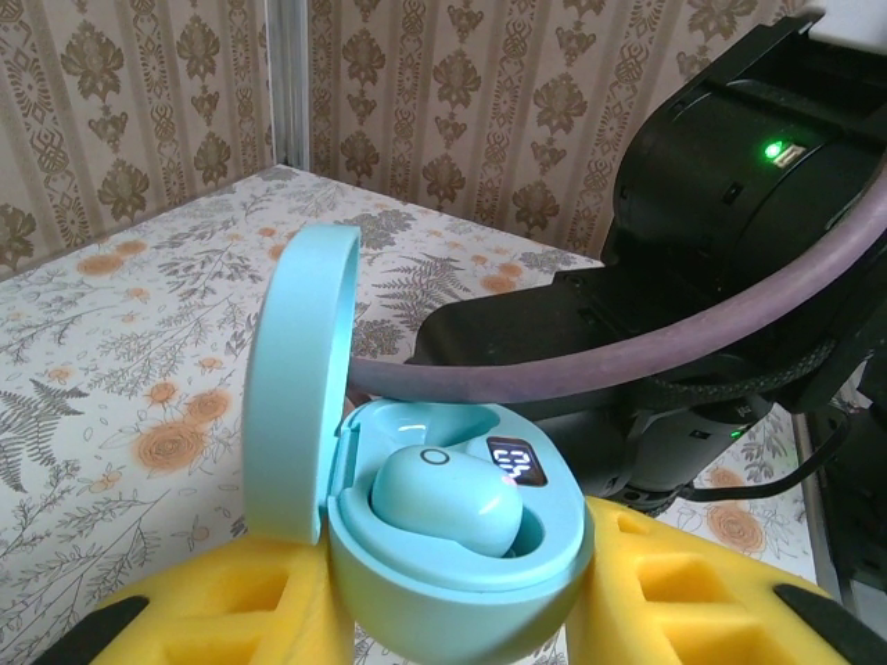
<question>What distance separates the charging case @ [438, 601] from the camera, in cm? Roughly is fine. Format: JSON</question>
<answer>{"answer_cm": 6}</answer>
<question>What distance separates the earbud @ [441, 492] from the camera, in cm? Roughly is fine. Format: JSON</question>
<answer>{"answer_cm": 7}</answer>
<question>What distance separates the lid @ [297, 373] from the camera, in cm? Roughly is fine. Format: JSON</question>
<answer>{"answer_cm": 7}</answer>
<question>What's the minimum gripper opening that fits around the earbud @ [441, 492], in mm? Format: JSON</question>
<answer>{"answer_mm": 12}</answer>
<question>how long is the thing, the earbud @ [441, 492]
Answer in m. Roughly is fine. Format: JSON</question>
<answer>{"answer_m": 0.02}</answer>
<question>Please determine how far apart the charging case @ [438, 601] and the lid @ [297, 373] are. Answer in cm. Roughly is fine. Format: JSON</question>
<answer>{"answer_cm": 3}</answer>
